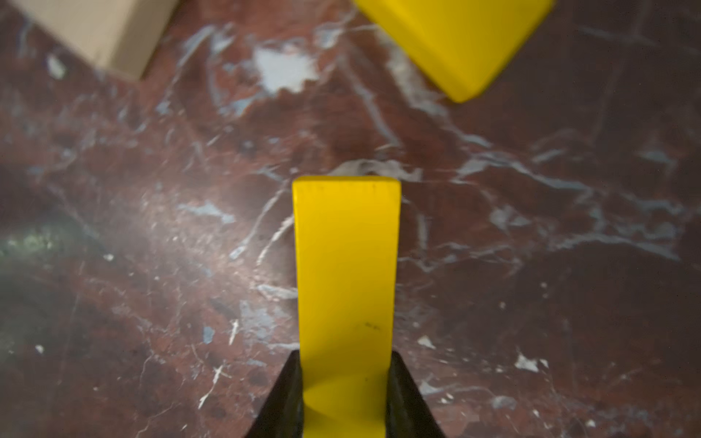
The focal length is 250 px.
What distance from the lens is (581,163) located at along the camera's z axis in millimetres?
93

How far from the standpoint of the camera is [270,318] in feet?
0.352

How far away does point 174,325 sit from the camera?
10.8 centimetres

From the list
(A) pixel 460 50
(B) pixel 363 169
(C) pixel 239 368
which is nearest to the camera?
(A) pixel 460 50

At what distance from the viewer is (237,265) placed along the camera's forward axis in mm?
102

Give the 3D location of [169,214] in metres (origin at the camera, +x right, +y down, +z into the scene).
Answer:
(-0.068, -0.002, 0.097)

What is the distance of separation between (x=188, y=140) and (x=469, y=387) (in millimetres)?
158

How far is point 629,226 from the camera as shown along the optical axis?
3.90 inches

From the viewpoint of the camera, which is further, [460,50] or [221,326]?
[221,326]

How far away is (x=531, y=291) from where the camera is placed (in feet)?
0.347

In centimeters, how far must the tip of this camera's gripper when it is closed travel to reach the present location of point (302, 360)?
2.3

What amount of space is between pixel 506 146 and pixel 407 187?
39mm

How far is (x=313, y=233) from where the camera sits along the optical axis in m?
0.068

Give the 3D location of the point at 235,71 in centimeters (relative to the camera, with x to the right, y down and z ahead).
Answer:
(-3.7, -4.7, 8.5)

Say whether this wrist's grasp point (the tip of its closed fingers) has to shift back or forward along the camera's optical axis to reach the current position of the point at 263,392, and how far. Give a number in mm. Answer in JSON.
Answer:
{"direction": "forward", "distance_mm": 22}

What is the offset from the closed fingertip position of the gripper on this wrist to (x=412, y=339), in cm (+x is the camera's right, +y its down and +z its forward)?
(3.0, 0.0, 1.6)

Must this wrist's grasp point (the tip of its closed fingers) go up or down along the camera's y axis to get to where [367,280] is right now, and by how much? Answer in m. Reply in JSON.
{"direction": "up", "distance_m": 0.034}

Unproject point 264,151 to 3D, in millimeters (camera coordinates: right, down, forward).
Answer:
(-29, -23, 91)

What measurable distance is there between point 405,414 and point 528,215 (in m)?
0.083

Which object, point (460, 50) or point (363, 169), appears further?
point (363, 169)

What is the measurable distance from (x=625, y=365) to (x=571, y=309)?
0.140ft

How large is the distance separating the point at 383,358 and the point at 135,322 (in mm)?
108

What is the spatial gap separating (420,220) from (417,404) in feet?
0.187

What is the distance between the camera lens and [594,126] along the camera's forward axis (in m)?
0.090

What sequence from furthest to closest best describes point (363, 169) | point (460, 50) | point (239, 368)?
point (239, 368) > point (363, 169) > point (460, 50)

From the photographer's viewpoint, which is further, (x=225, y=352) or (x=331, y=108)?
(x=225, y=352)

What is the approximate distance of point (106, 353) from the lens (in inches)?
4.40
